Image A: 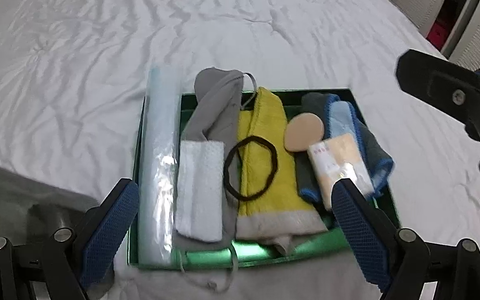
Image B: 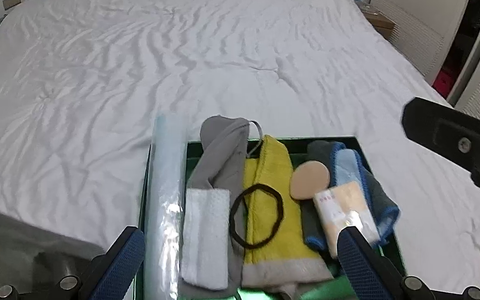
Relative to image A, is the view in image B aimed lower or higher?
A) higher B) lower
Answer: A
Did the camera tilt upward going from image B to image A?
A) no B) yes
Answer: A
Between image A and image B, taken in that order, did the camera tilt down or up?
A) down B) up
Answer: B
